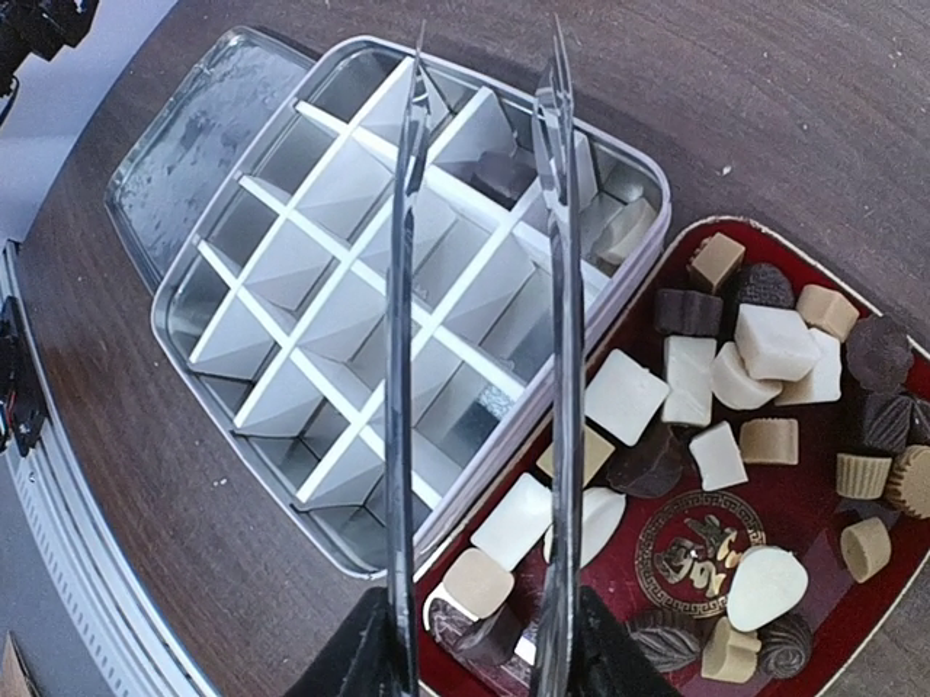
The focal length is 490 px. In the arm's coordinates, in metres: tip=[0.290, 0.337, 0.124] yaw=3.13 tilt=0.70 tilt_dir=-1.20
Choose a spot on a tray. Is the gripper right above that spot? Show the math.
Tray: pixel (795, 501)
Going straight down, the gripper lands at: (551, 540)
Offset right in the picture ~ 0.100 m
Offset up in the picture ~ 0.005 m
Picture right, in the arm's axes = (cos(yaw), sin(yaw)) = (cos(3.13), sin(3.13)) = (-1.000, 0.012)
Picture up, in the arm's axes = (-sin(yaw), cos(yaw)) = (-0.012, -1.000)
Move = offset right * picture right + offset up * picture up = 0.100 * (-1.000, 0.012) + 0.005 * (-0.012, -1.000) = (-0.100, -0.004) m
Target = tip + move = (0.290, 0.337) + (-0.100, -0.004) = (0.190, 0.333) m
Distance to move = sqrt((-0.100)**2 + (-0.004)**2) = 0.100 m
Lined up (within 0.02 m)? 0.100 >= 0.02, so no
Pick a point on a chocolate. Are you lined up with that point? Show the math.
Chocolate: pixel (786, 639)
Going straight down, the gripper lands at: (551, 540)
Offset right in the picture ~ 0.095 m
Offset up in the picture ~ -0.049 m
Picture right, in the arm's axes = (cos(yaw), sin(yaw)) = (cos(3.13), sin(3.13)) = (-1.000, 0.012)
Picture up, in the arm's axes = (-sin(yaw), cos(yaw)) = (-0.012, -1.000)
Move = offset right * picture right + offset up * picture up = 0.095 * (-1.000, 0.012) + (-0.049) * (-0.012, -1.000) = (-0.094, 0.050) m
Target = tip + move = (0.290, 0.337) + (-0.094, 0.050) = (0.196, 0.387) m
Distance to move = sqrt((-0.094)**2 + 0.050**2) = 0.106 m
Lined up (within 0.02 m)? 0.106 >= 0.02, so no
